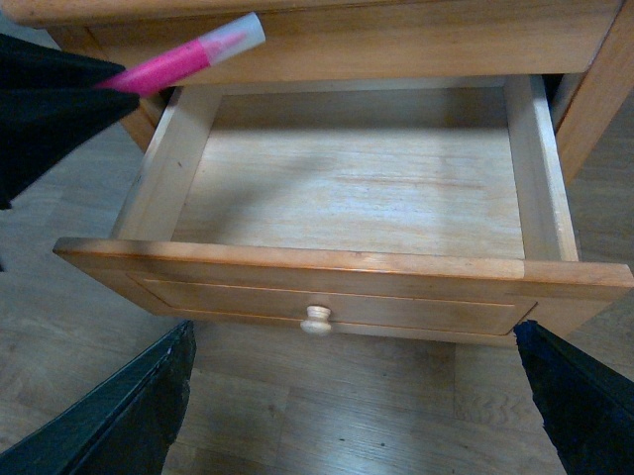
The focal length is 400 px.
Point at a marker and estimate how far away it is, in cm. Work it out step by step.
Pixel: (188, 59)
Endpoints: (119, 91), (261, 25)
Apparent size = sqrt((261 - 119)**2 + (91 - 25)**2) = 157 px
Actual size ~ 7.9 cm
Distance = focal length * actual size / apparent size = 400 * 7.9 / 157 = 20.1 cm
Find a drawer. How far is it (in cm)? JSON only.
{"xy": [336, 265], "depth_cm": 23.8}
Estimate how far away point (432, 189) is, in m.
0.380
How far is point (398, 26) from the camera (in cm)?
26.8
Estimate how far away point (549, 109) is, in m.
0.332
